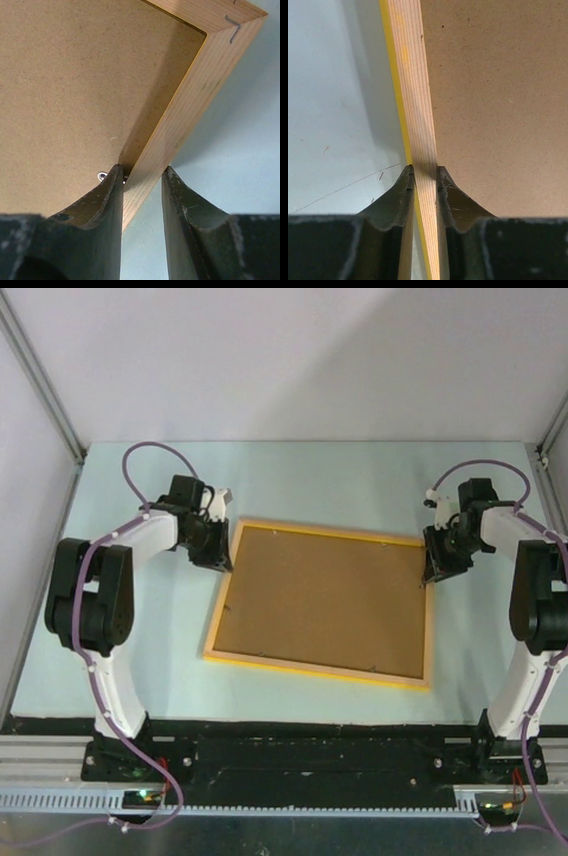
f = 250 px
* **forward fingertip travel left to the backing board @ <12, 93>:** 0.035 m
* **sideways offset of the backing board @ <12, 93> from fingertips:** 0.079 m to the left
